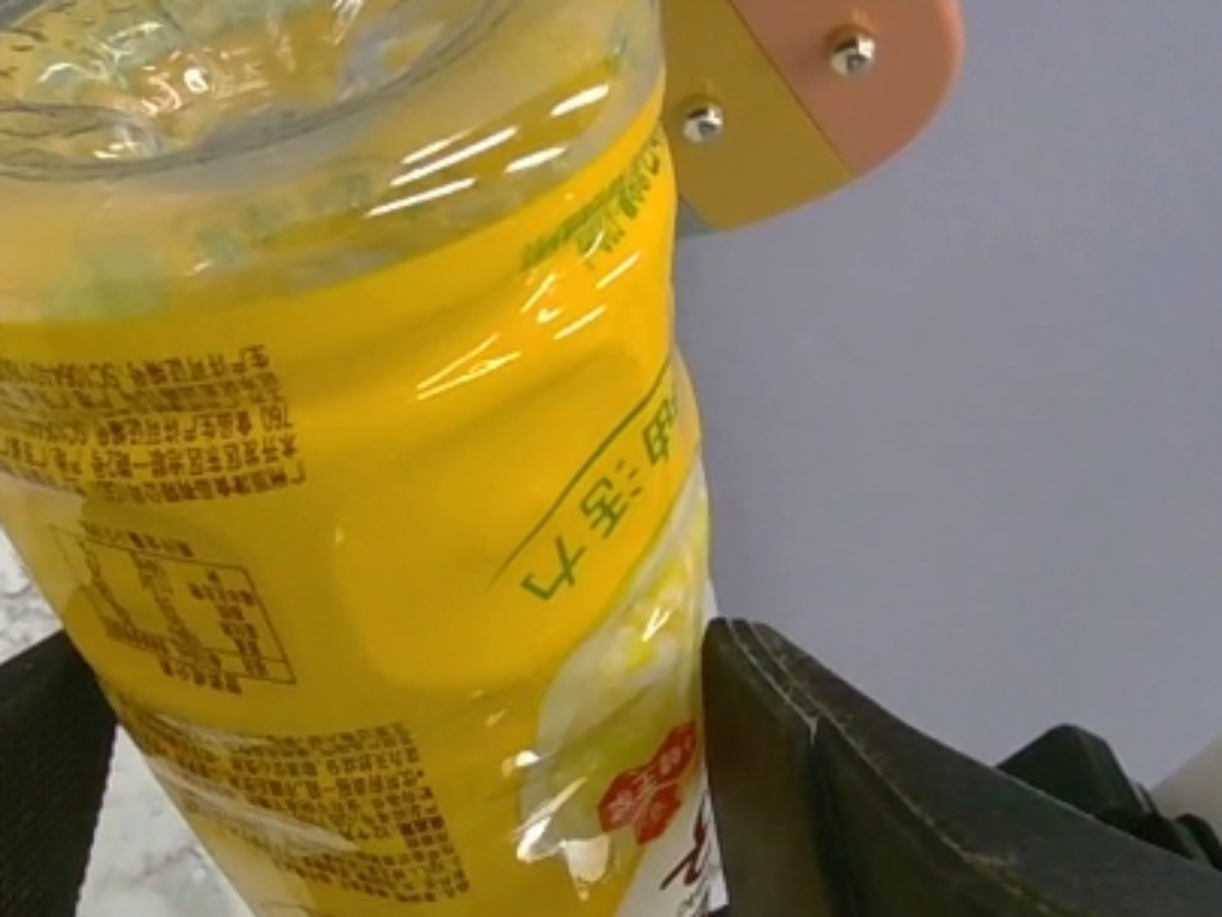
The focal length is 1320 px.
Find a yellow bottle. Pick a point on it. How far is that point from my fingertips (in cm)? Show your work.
Where the fingertips would meet: at (404, 649), depth ~ 14.9 cm
Yellow bottle: at (255, 195), depth ~ 8.4 cm
Ahead = object depth - fingertip depth = 8.4 - 14.9 = -6.5 cm
Right of the fingertips ~ -0.6 cm
Down from the fingertips ~ -3.7 cm
Straight-line distance = sqrt(ahead**2 + right**2 + down**2) = sqrt((-6.5)**2 + (-0.6)**2 + (-3.7)**2) = 7.5 cm
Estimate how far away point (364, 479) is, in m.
0.092
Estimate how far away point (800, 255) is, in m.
0.870
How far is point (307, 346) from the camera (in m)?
0.085
